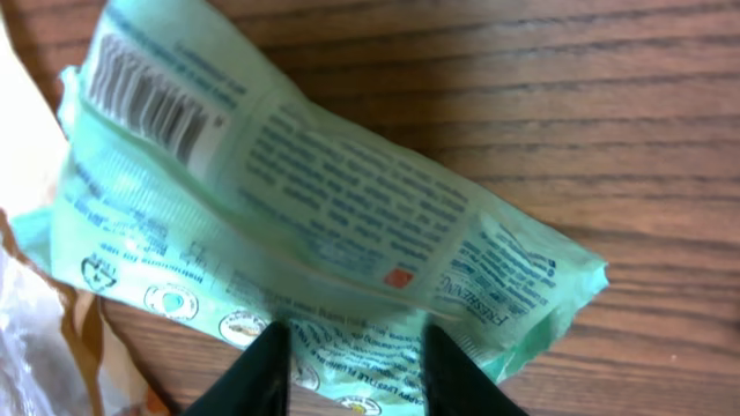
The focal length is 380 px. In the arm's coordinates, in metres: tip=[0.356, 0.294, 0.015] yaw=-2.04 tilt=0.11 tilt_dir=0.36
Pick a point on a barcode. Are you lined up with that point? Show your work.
Barcode: at (134, 94)
Where the gripper would land: (365, 344)
Gap right in the picture ≈ -0.046 m
Gap up in the picture ≈ 0.061 m
Picture right, in the arm's axes = (cos(yaw), sin(yaw)) = (cos(-2.04), sin(-2.04)) = (-0.452, -0.892)
Picture up, in the arm's axes = (-sin(yaw), cos(yaw)) = (0.892, -0.452)
Move = gap right · picture right + gap up · picture up = -0.046 · (-0.452, -0.892) + 0.061 · (0.892, -0.452) = (0.075, 0.013) m
Target = tip + move = (0.356, 0.294) + (0.075, 0.013) = (0.431, 0.307) m
Distance to move = √(0.075² + 0.013²) = 0.076 m
Lined up (within 0.02 m)? 0.076 ≥ 0.02, so no
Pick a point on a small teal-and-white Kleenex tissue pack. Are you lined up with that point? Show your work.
Small teal-and-white Kleenex tissue pack: at (243, 215)
Where the gripper would land: (365, 344)
Gap right in the picture ≈ -0.026 m
Gap up in the picture ≈ 0.036 m
Picture right, in the arm's axes = (cos(yaw), sin(yaw)) = (cos(-2.04), sin(-2.04)) = (-0.452, -0.892)
Picture up, in the arm's axes = (-sin(yaw), cos(yaw)) = (0.892, -0.452)
Move = gap right · picture right + gap up · picture up = -0.026 · (-0.452, -0.892) + 0.036 · (0.892, -0.452) = (0.044, 0.007) m
Target = tip + move = (0.356, 0.294) + (0.044, 0.007) = (0.400, 0.301) m
Distance to move = √(0.044² + 0.007²) = 0.045 m
Lined up (within 0.02 m)? 0.045 ≥ 0.02, so no
